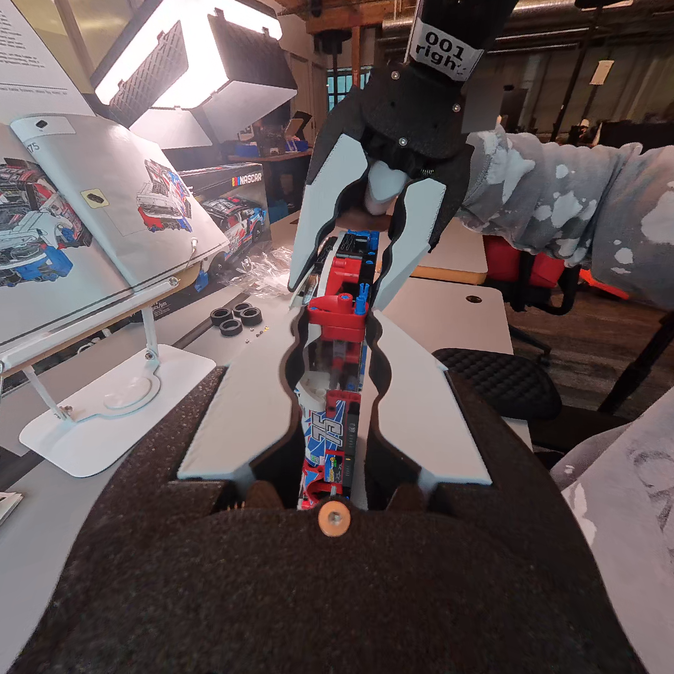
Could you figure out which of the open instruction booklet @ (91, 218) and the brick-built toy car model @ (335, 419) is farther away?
The open instruction booklet.
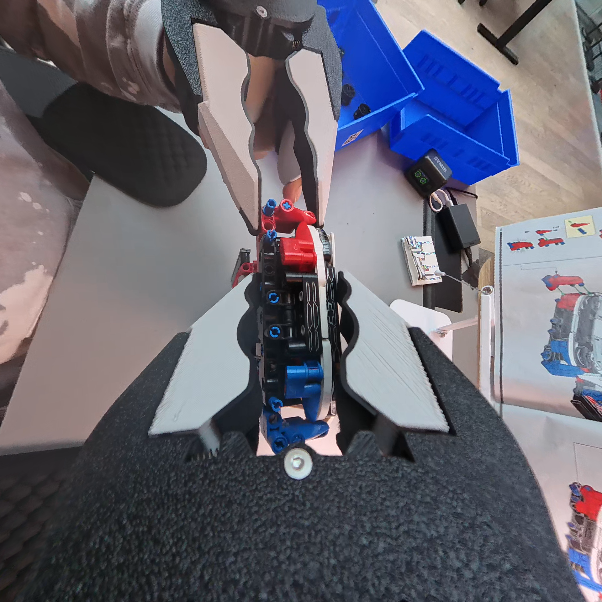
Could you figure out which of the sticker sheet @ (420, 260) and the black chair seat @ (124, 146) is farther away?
The sticker sheet.
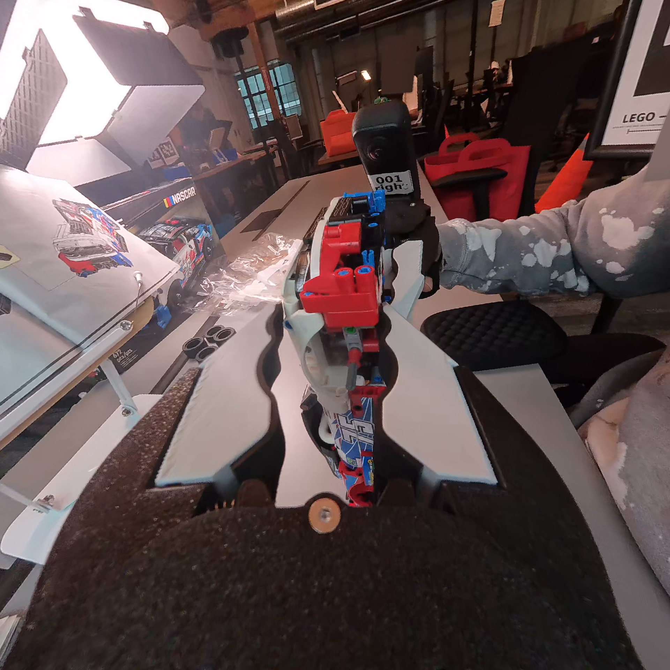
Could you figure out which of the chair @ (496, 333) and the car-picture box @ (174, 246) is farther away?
The car-picture box.
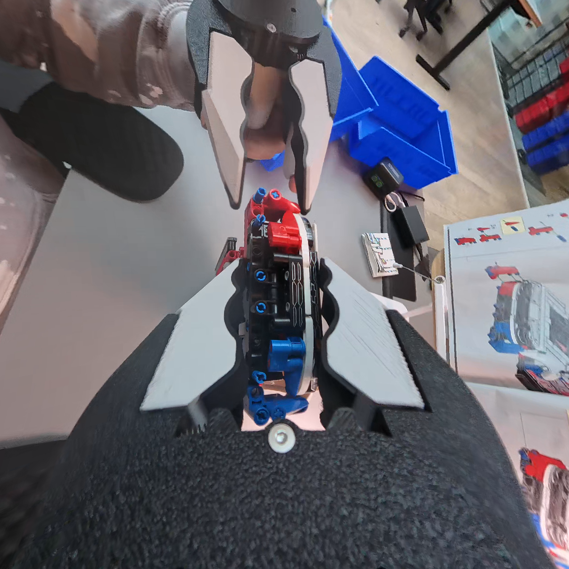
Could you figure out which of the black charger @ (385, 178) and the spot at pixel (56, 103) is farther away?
The black charger @ (385, 178).
